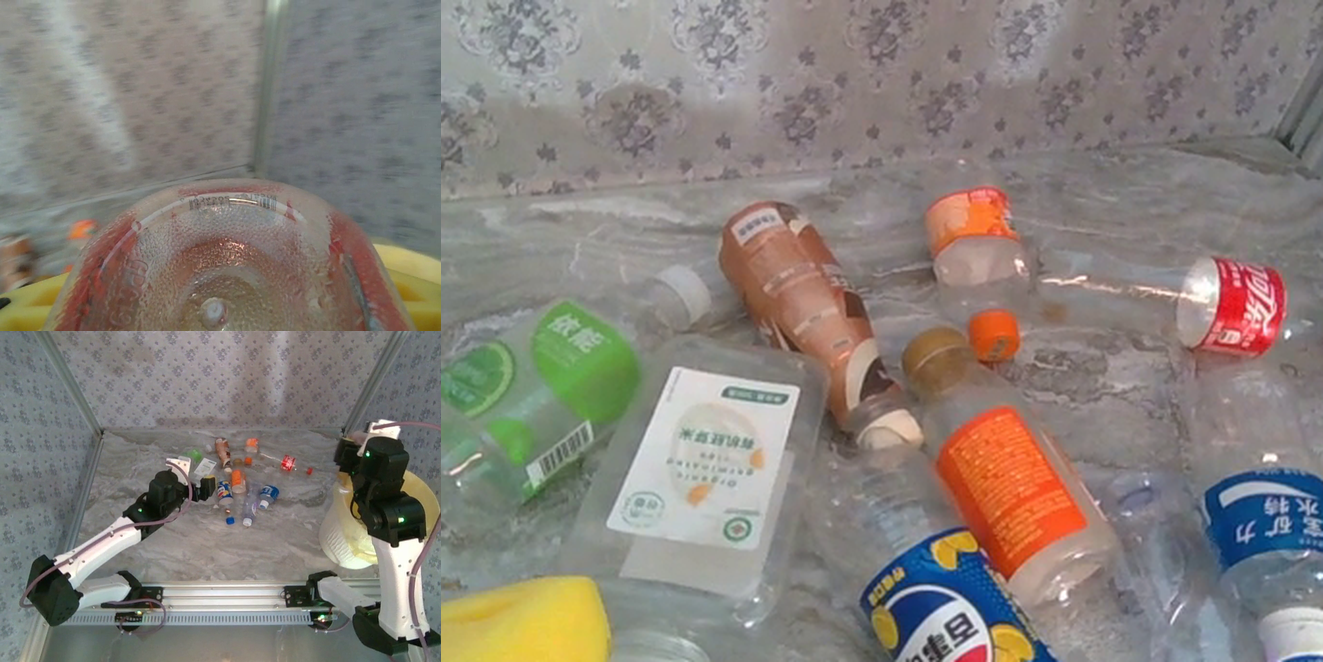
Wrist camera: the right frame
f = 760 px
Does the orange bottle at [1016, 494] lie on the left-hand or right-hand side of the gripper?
Right, no doubt.
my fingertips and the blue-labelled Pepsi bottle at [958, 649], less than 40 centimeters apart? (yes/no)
yes
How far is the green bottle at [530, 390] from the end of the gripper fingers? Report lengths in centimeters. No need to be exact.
My estimate: 30 centimeters.
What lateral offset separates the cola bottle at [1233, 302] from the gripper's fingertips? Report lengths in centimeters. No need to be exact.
From here, 16 centimeters right.
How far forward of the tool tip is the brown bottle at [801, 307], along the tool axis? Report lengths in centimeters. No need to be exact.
30 centimeters.
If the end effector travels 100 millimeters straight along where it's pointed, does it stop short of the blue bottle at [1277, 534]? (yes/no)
yes
